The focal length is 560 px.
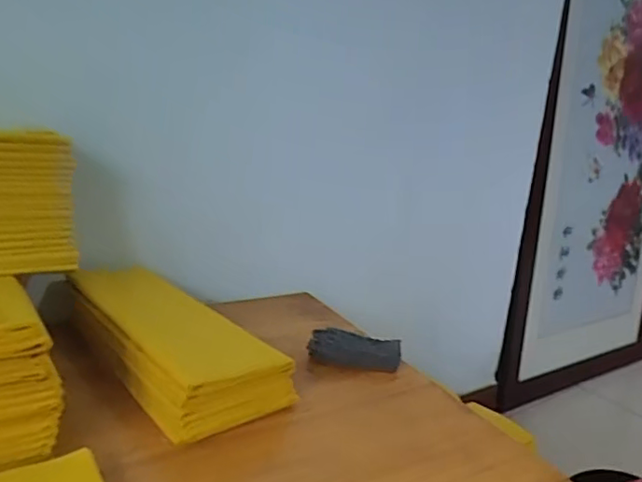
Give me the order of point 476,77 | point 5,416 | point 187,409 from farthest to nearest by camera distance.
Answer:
point 476,77 > point 187,409 > point 5,416

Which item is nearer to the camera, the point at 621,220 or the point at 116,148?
the point at 116,148

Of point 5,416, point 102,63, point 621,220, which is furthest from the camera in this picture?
point 621,220

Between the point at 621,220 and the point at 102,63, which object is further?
the point at 621,220

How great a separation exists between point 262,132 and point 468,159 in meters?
0.558

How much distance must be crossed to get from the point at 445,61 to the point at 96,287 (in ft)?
1.742

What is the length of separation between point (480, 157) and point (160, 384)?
82.2 cm

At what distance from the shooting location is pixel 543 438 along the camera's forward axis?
60.57 inches

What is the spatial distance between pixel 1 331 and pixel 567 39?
50.39 inches

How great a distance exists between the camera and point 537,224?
4.437 ft

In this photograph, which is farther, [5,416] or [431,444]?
[431,444]

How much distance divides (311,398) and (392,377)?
0.110m

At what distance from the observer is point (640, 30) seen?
1.514m

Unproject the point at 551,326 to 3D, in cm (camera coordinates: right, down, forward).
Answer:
(62.1, 23.1, 152.1)

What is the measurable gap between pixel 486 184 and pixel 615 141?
54.0 centimetres

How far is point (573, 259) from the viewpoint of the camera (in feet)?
4.978

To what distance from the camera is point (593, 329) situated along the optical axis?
1.639 meters

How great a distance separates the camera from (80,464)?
434mm

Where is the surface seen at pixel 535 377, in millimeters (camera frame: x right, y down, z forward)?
(575, 367, 1514)

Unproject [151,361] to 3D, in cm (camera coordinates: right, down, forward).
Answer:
(-16.0, 11.3, 53.2)

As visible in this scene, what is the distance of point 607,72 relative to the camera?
145.7 cm

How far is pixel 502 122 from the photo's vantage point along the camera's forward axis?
3.529ft

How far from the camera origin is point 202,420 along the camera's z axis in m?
0.504
